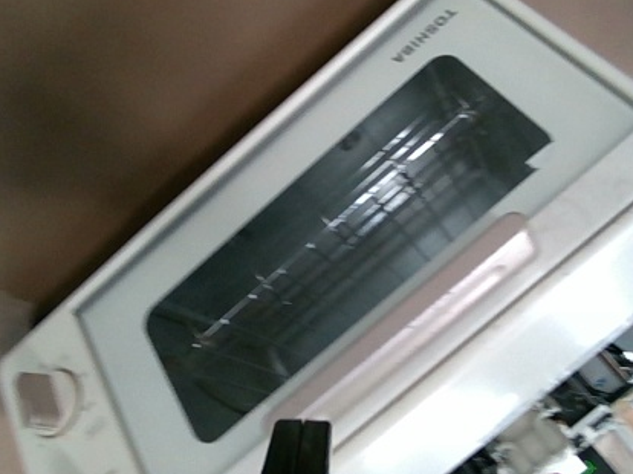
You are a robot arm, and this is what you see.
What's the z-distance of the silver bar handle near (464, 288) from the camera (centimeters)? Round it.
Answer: ~23 centimeters.
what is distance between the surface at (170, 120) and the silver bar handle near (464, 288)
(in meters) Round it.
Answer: ~0.20 meters.
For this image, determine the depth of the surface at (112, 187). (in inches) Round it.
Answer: ~14 inches.
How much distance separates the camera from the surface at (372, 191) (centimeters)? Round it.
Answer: ~32 centimeters.
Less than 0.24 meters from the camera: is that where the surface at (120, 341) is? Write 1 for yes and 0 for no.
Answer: 0
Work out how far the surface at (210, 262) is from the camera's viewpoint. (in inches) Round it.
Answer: ~13 inches.
